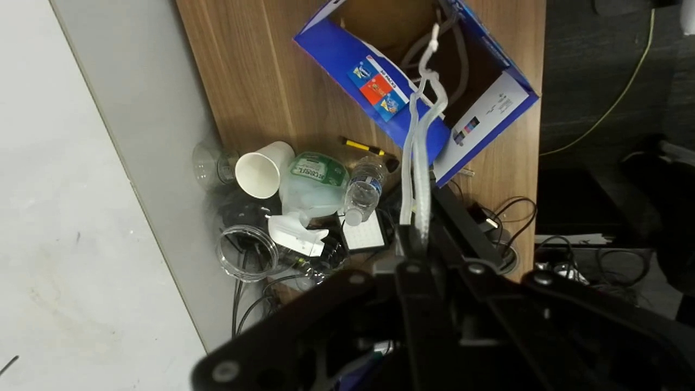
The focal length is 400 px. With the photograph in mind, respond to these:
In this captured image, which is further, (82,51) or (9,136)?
(82,51)

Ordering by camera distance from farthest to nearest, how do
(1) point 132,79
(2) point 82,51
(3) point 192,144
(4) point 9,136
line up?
1. (3) point 192,144
2. (1) point 132,79
3. (2) point 82,51
4. (4) point 9,136

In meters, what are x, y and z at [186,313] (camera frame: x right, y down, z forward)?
(-0.303, 0.214, 0.741)

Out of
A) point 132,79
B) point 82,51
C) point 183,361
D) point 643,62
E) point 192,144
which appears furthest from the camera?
point 643,62

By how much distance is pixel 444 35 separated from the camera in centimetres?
65.4

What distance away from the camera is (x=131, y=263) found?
613 mm

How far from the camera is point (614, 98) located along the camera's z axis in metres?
1.287

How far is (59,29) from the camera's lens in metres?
0.515

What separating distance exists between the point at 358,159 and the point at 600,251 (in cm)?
69.9

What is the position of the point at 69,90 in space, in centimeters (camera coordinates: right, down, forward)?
(-36.8, -14.1, 52.3)

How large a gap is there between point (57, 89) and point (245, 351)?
0.569 m

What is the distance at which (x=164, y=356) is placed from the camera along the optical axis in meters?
0.674

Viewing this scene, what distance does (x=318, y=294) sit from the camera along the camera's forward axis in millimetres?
112

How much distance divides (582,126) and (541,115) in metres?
0.139

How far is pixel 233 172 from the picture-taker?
2.624 ft

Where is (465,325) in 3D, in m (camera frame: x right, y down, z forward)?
(0.035, 0.038, 0.119)

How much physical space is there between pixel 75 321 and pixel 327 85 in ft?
1.724

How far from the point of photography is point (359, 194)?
2.220 ft

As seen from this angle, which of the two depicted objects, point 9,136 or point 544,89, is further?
point 544,89

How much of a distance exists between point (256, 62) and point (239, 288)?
1.631 feet

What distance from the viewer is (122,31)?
2.024ft

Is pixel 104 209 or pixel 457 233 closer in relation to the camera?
pixel 104 209

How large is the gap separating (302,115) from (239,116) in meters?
0.130
